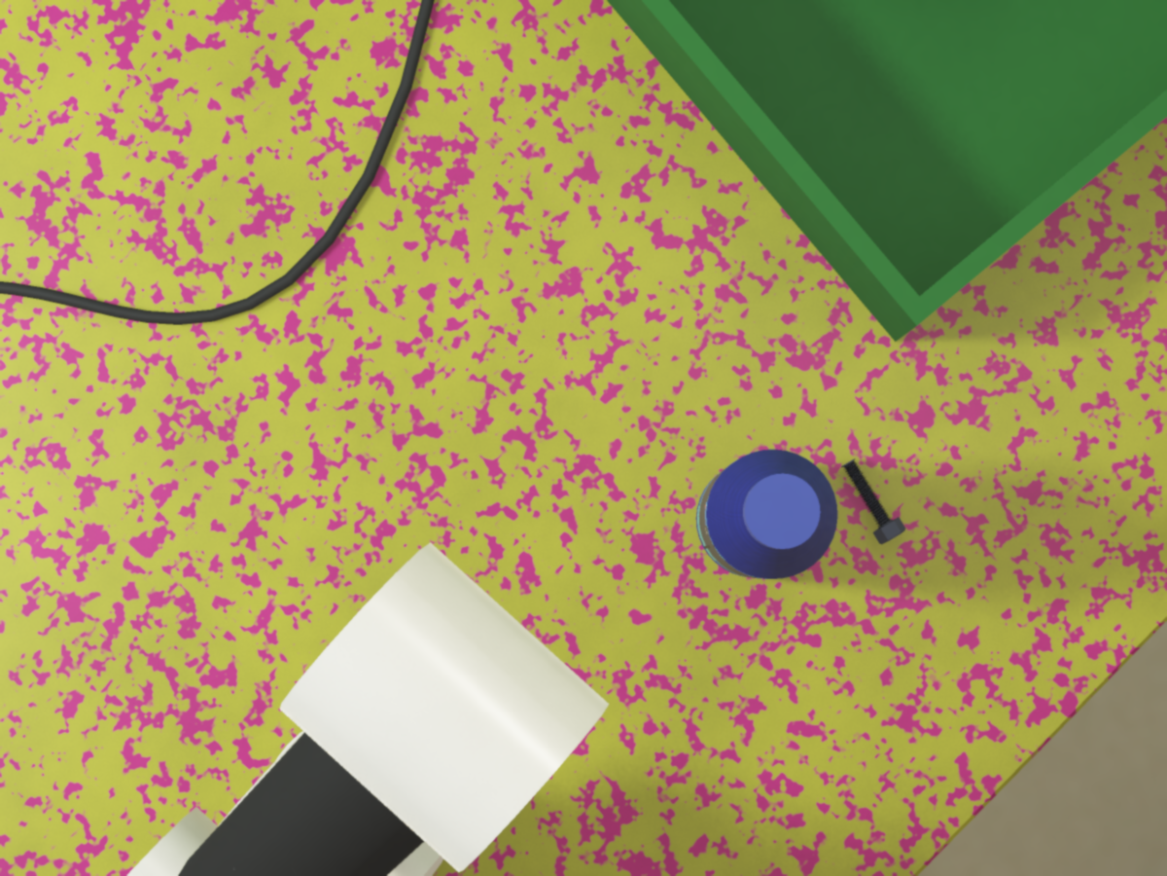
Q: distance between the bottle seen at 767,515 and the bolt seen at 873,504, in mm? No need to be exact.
170 mm.

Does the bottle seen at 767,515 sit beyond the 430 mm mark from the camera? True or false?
True.

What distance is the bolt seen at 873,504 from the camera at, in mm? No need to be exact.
1096 mm.

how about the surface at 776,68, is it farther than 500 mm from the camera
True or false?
True.

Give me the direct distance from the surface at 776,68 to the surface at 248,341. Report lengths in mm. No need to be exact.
281 mm.

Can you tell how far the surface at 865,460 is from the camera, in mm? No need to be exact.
1107 mm.

